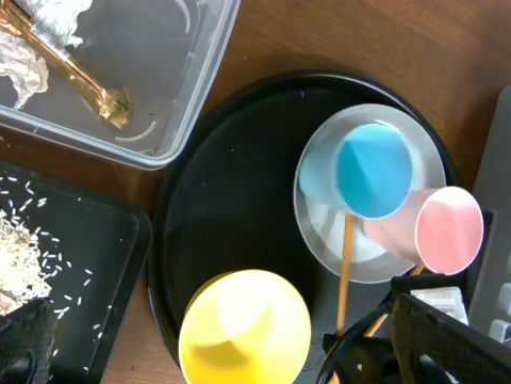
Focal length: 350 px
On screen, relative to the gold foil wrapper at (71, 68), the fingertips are lower.
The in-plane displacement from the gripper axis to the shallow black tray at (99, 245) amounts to 114mm to the left and 106mm down.
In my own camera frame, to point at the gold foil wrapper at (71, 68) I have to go up.
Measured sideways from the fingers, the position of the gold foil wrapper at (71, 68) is 117mm to the left.
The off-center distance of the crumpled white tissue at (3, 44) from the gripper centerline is 177mm to the left.
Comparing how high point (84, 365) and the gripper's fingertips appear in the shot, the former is lower.
